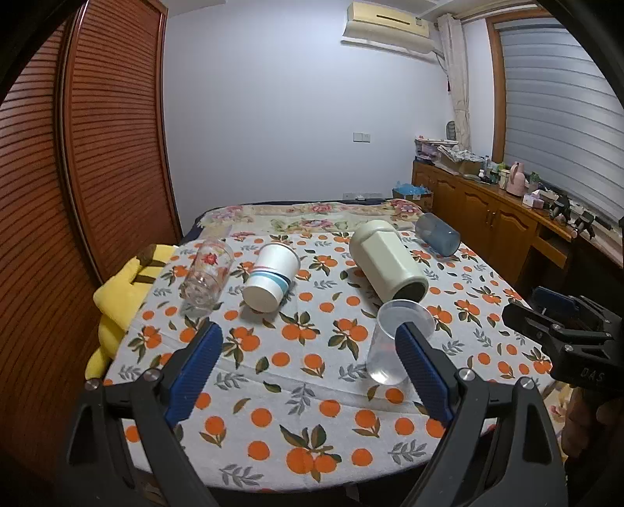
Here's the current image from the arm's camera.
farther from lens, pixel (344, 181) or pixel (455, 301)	Pixel (344, 181)
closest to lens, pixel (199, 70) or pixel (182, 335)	Pixel (182, 335)
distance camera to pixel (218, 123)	1.77 metres
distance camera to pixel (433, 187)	1.91 metres
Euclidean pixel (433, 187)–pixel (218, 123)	2.02 metres
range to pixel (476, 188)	1.37 metres
